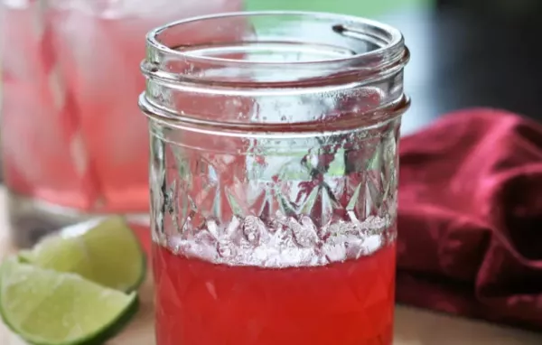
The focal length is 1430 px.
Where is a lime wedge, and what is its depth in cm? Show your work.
Pixel: (94, 253)
Opposite edges: (22, 251), (144, 258)
Size in the image = sqrt((144 - 22)^2 + (258 - 251)^2) = 122 px
True size ≈ 3.8 cm
Distance = focal length * true size / size in the image = 1430 * 3.8 / 122 = 44.5 cm
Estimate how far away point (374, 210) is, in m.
0.37
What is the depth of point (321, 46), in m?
0.40
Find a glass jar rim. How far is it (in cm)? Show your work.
Pixel: (338, 27)
Opposite edges: (146, 40), (401, 34)
Size in the image = sqrt((401 - 146)^2 + (40 - 34)^2) = 255 px
True size ≈ 6.7 cm
Distance = focal length * true size / size in the image = 1430 * 6.7 / 255 = 37.6 cm
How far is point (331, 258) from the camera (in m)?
0.36
